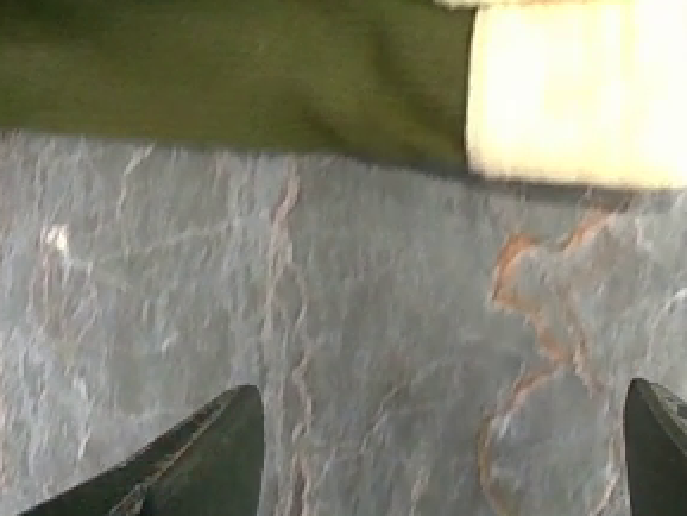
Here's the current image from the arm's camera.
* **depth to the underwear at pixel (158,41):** 16.9 centimetres
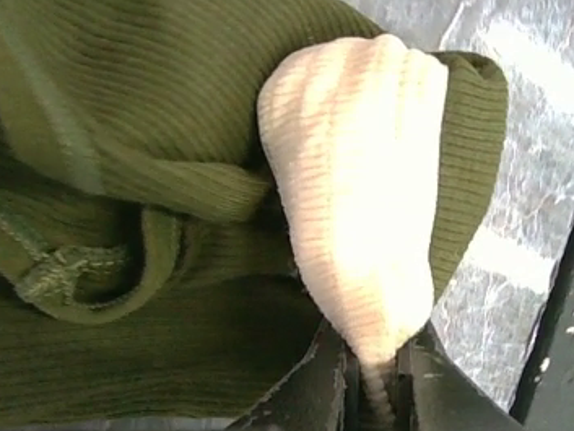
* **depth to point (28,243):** 11.0 centimetres
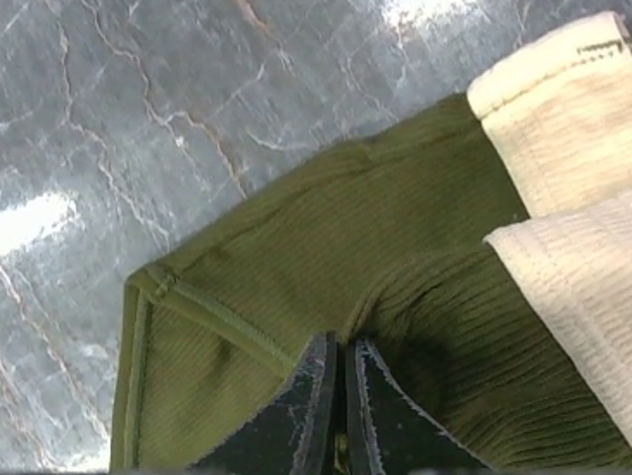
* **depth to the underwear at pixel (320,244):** 18.8 centimetres
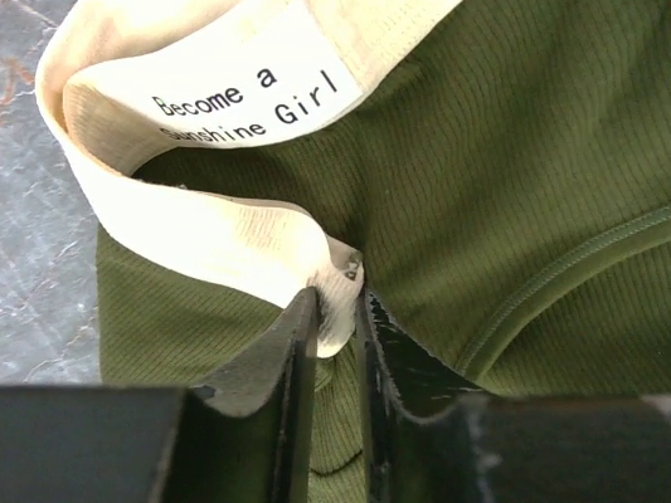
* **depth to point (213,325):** 15.9 centimetres
